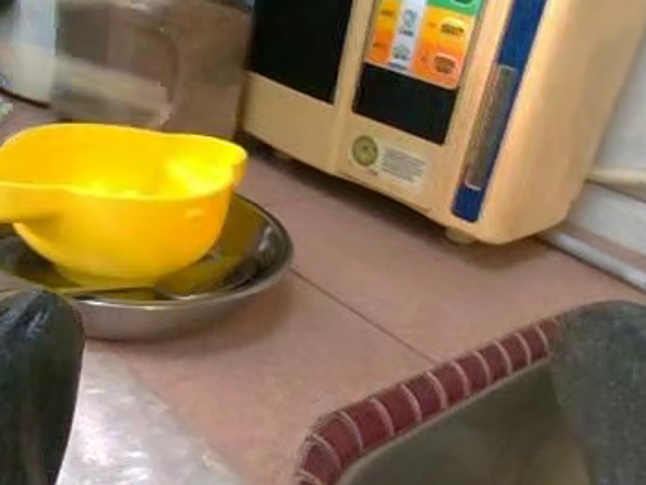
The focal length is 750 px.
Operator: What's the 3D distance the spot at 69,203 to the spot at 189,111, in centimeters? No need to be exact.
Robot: Roughly 23 centimeters.
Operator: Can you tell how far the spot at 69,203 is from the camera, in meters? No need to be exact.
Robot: Roughly 0.29 meters.
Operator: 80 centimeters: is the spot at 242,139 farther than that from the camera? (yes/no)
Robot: No.
